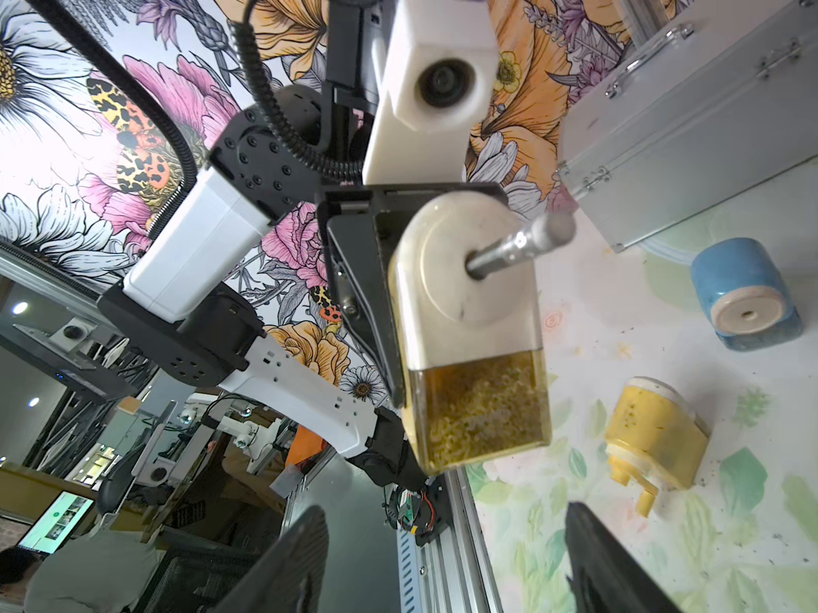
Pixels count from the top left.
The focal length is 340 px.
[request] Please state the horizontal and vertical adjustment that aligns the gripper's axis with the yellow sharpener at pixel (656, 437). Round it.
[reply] right: 17 centimeters, down: 12 centimeters
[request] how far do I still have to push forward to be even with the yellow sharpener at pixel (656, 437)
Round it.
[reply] 15 centimeters
